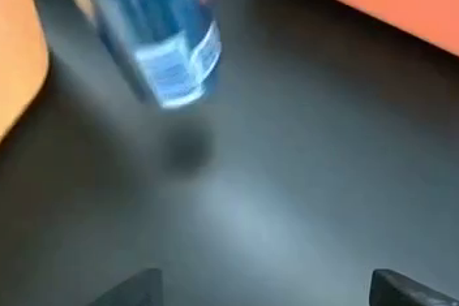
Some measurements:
**If you guide a person sharing the camera's view toward the blue can located at [151, 17] by clock directions, with 12 straight ahead, is it closer to 3 o'clock or 9 o'clock?**
9 o'clock

**Hit the blue can located at [151, 17] from its right side, as seen in the image: would it move toward the picture's middle?**
no

